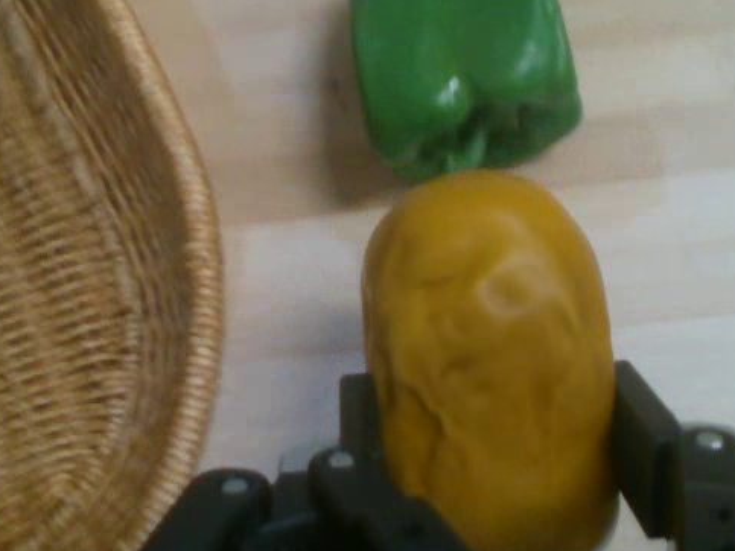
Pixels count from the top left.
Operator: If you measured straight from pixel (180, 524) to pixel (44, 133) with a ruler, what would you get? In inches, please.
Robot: roughly 9.2 in
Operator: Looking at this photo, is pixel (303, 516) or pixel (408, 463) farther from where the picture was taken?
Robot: That would be pixel (408, 463).
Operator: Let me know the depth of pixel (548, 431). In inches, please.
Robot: Close to 6.3 in.
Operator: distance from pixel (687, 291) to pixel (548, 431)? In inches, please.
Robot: About 6.3 in.
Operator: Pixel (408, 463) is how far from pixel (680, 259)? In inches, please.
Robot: I get 6.8 in.
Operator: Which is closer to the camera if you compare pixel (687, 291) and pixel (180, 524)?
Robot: Looks like pixel (180, 524).
